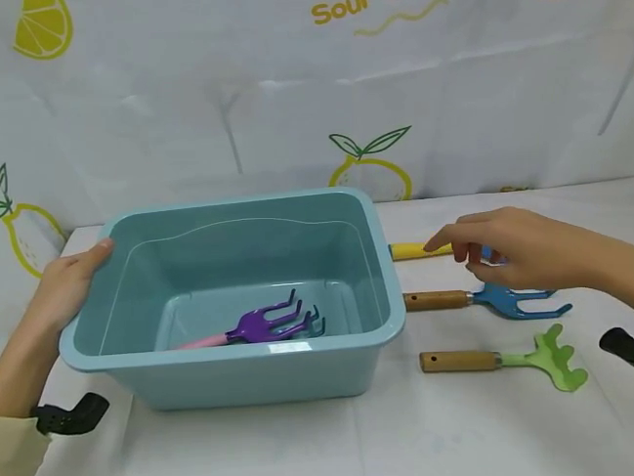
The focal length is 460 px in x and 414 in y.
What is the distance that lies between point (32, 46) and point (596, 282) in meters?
0.65

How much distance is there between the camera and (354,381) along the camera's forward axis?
1.747 ft

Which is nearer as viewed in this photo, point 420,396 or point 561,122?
point 420,396

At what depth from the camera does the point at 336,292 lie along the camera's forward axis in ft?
2.10

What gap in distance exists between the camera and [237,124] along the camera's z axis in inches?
24.23

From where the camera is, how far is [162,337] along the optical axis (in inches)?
23.63

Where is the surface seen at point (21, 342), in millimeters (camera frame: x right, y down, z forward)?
(-267, 105, 401)

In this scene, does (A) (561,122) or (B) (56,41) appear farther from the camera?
(A) (561,122)

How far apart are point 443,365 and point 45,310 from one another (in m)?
0.42

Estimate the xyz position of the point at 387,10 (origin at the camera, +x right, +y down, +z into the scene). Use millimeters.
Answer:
(77, -278, 490)

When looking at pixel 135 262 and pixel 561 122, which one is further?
pixel 561 122

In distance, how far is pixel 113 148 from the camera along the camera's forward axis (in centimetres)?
64.8

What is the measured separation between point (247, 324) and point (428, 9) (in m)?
0.47

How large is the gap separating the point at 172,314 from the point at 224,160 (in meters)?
0.26

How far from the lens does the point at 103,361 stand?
42.0 cm

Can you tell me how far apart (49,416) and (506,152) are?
682 millimetres

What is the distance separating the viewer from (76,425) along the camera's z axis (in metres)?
0.42

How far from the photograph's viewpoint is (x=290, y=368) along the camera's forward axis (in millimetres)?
507

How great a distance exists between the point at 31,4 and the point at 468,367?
0.67 meters

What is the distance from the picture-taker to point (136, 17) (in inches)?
19.00

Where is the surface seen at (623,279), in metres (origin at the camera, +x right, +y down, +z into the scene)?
(0.234, 0.034, 0.378)
